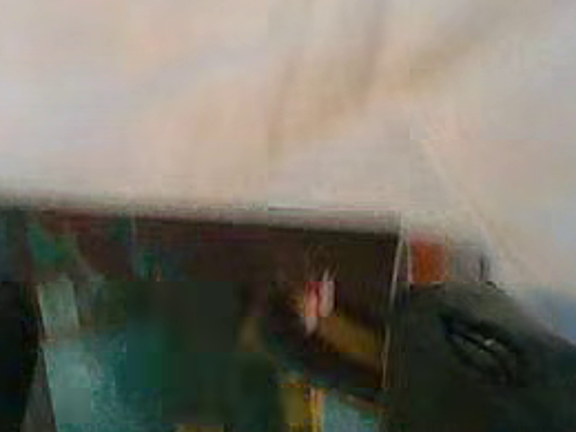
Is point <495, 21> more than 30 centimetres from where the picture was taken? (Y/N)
N
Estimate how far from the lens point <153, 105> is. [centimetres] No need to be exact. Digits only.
17
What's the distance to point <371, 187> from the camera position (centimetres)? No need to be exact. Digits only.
15
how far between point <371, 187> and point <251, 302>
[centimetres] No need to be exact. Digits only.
3
